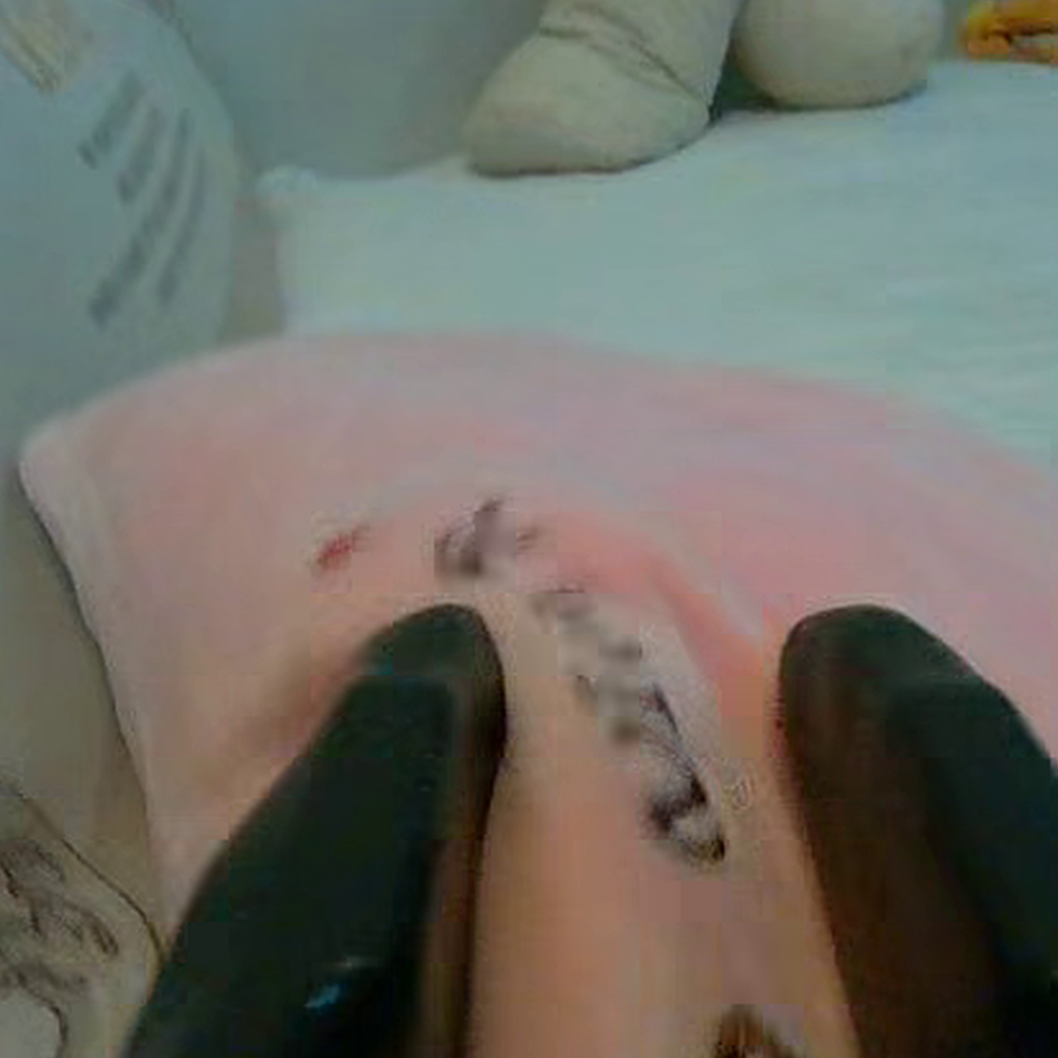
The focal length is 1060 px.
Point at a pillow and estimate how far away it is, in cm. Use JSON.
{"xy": [640, 520], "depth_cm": 14.3}
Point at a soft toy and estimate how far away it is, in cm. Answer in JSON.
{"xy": [612, 88], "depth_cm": 95.5}
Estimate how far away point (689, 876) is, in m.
0.087
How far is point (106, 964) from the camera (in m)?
0.208
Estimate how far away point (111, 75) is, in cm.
58.3
